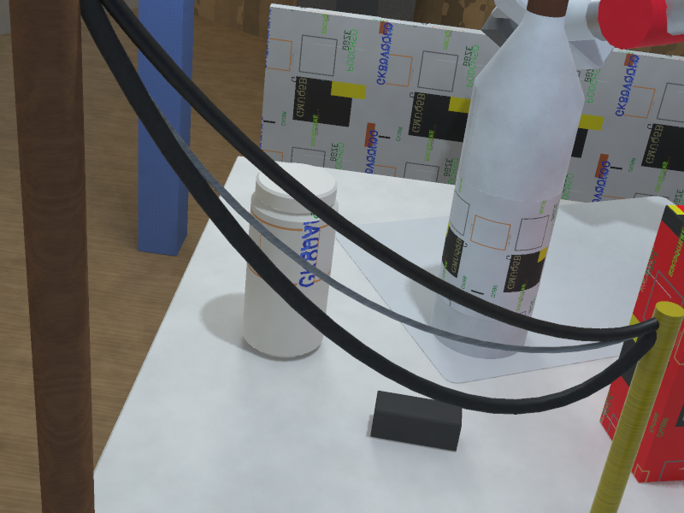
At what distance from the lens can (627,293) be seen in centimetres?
96.4

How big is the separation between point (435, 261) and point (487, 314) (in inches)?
19.58

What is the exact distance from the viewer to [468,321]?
0.823 m

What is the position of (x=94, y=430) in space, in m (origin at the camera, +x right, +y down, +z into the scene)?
(-0.479, 0.337, 1.851)

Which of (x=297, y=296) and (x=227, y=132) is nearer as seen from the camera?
(x=227, y=132)

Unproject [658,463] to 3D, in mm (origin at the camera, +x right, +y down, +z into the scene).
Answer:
(236, 154, 711)

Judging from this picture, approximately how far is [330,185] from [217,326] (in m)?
0.176

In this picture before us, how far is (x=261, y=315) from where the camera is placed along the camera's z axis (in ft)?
2.580

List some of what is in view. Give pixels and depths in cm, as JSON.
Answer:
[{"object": "bottle", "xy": [510, 179], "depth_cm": 75.3}]

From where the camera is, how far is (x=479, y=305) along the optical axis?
47.9 cm

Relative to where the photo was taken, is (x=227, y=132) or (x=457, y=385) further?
(x=457, y=385)

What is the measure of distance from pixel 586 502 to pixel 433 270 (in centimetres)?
32.6

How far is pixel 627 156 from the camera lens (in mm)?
1404

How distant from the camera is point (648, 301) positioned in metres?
0.704

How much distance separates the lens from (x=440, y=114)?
1398 mm

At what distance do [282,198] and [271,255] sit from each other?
5.0 centimetres

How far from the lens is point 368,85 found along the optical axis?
4.546 ft

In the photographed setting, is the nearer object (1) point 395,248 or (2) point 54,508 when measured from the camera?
(2) point 54,508
